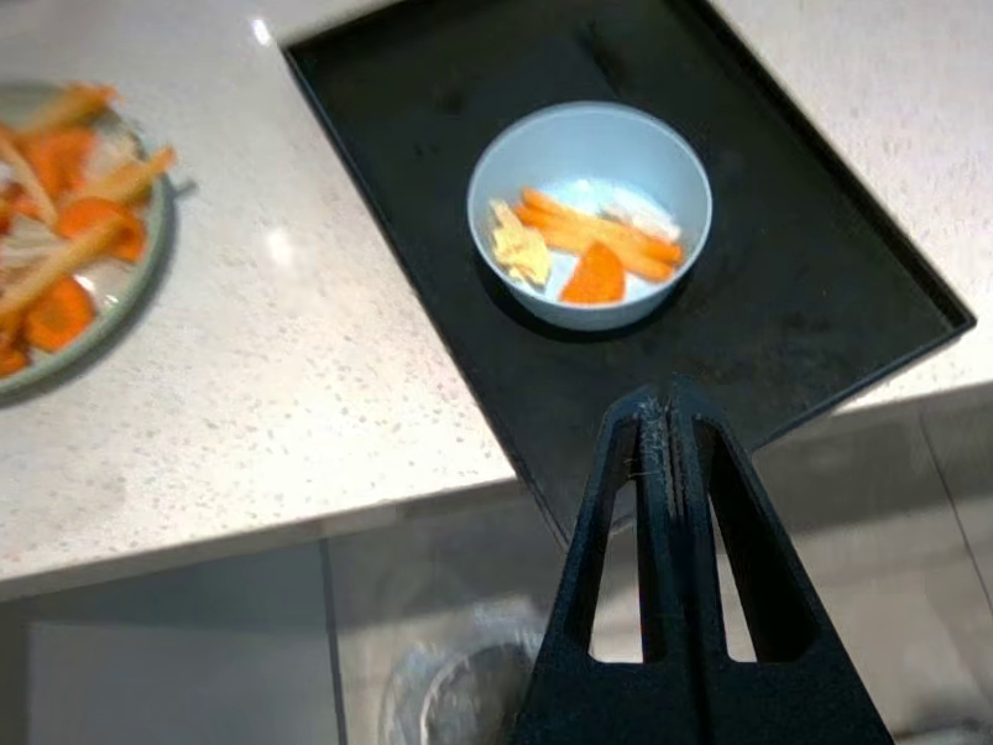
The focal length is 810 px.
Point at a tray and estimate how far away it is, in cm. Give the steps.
Position in the image: (810, 305)
Endpoints: (423, 304), (787, 98)
Apparent size = √((787 - 423)² + (304 - 98)²) = 418 px
Physical size ≈ 24.6 cm
Distance from the camera = focal length × physical size / apparent size = 810 × 24.6 / 418 = 47.7 cm
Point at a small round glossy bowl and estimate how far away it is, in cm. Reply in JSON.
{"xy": [590, 150], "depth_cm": 43.3}
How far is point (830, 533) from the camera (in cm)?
122.8
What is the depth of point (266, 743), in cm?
80.3
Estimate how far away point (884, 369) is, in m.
0.41
